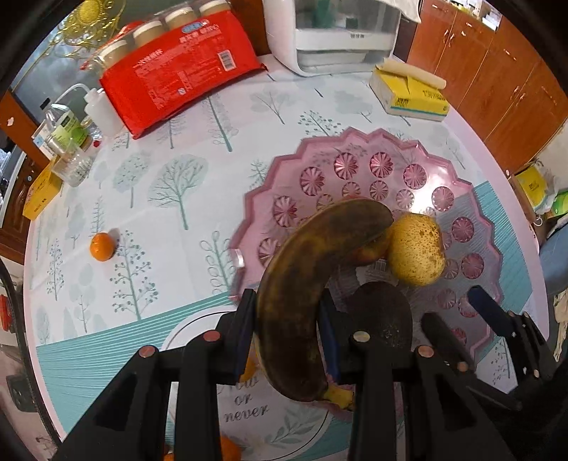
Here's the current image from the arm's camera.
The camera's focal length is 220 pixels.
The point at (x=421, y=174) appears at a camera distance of 20.6 cm.
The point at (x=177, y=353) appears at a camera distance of 7.3 cm.
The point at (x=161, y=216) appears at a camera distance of 25.8 cm.
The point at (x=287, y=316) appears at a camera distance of 10.1 cm.
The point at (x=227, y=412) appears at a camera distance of 17.8 cm.
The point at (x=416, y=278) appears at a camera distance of 16.9 cm.
